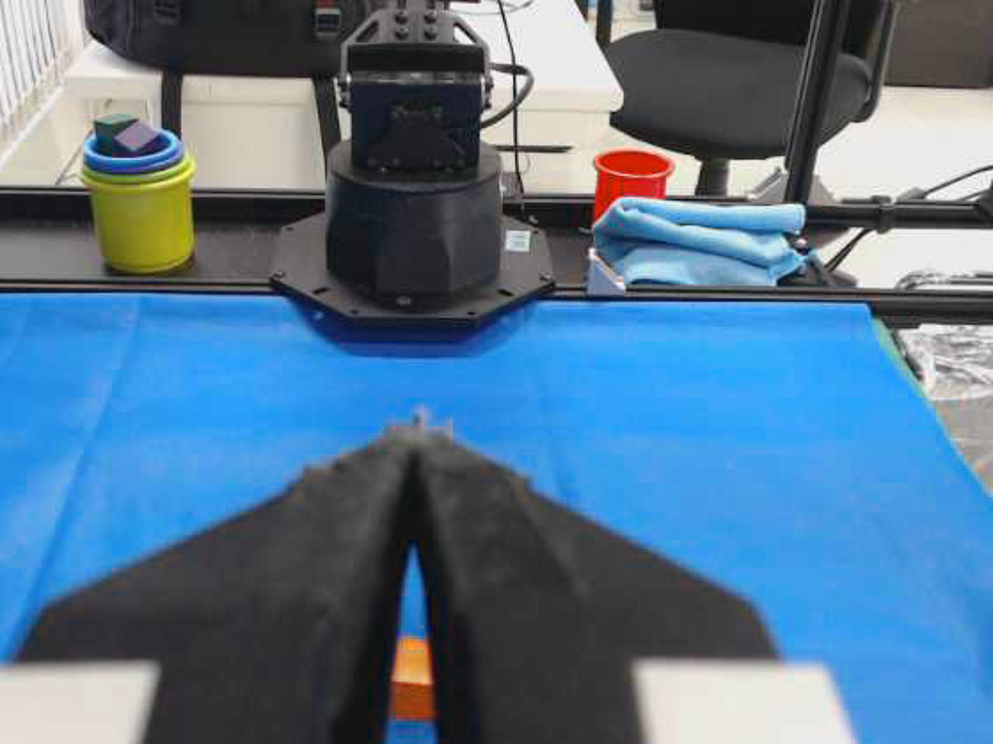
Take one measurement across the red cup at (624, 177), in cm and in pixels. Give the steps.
Physical span ≈ 6.2 cm
Opposite edges: (596, 187), (672, 161)
Span in pixels = √((672 − 596)² + (187 − 161)²) = 80 px
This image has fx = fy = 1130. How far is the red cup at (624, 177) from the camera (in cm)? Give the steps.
Distance = focal length × physical span / span in pixels = 1130 × 6.2 / 80 = 87.6 cm
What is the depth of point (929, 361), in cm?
84.0
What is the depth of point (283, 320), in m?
0.74
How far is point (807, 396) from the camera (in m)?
0.70
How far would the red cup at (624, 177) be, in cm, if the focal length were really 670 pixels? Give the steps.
Distance = focal length × physical span / span in pixels = 670 × 6.2 / 80 = 51.9 cm
